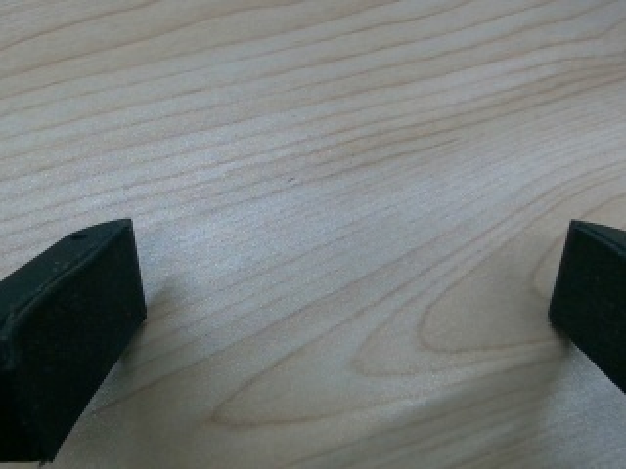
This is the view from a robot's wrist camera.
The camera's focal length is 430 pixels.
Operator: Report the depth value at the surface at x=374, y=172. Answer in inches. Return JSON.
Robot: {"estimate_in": 4.4}
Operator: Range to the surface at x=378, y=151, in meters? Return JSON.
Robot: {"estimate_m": 0.114}
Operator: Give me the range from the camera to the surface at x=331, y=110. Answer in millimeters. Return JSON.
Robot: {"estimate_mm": 119}
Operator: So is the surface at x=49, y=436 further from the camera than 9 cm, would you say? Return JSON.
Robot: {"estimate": false}
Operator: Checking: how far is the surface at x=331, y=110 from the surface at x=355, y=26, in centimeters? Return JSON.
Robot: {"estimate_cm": 3.4}
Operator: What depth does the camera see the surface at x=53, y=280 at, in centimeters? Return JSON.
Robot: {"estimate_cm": 6.2}
